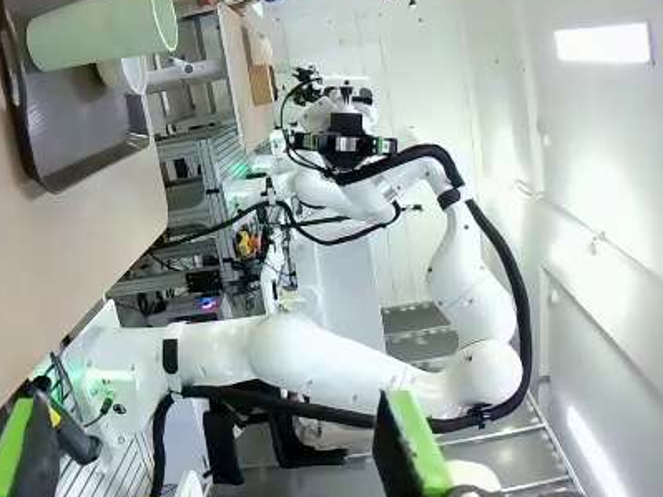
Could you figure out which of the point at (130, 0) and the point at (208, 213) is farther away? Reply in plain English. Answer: The point at (208, 213) is further away.
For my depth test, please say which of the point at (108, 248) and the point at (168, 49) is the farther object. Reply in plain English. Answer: The point at (108, 248) lies farther out.
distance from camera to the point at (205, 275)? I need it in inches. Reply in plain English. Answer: 96.3 inches, roughly.
